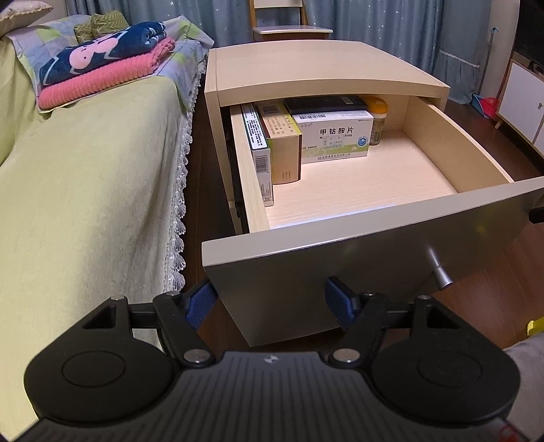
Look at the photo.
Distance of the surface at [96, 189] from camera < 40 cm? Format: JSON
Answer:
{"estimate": true}
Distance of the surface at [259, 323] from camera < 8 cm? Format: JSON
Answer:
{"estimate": false}
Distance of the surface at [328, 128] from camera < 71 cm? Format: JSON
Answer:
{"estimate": true}
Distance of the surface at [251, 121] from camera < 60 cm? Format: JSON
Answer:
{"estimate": true}
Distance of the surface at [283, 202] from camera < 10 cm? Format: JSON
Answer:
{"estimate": false}
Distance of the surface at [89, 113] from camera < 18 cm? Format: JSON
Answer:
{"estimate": false}
